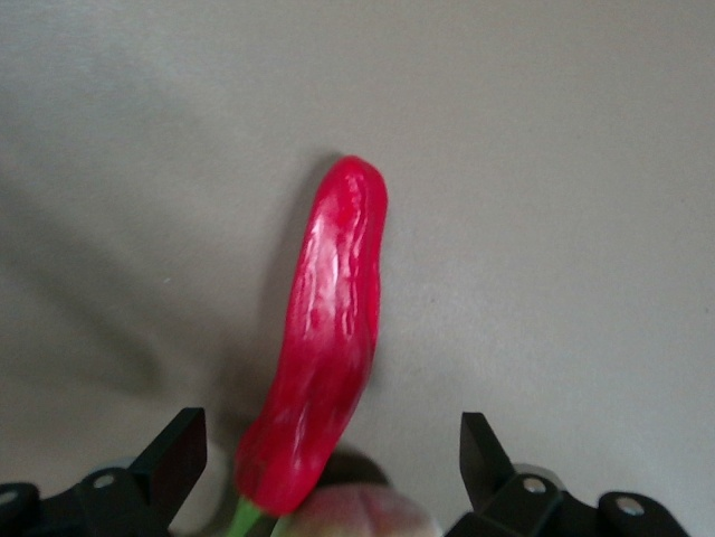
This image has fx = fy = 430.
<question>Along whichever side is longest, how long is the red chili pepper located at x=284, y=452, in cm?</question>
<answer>Along its longest axis, the red chili pepper located at x=284, y=452 measures 12.6 cm.</answer>
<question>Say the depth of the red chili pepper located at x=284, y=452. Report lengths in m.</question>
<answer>The red chili pepper located at x=284, y=452 appears at a camera distance of 0.148 m.</answer>
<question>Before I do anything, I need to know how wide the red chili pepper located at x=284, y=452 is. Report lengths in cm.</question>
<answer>The breadth of the red chili pepper located at x=284, y=452 is about 3.3 cm.</answer>
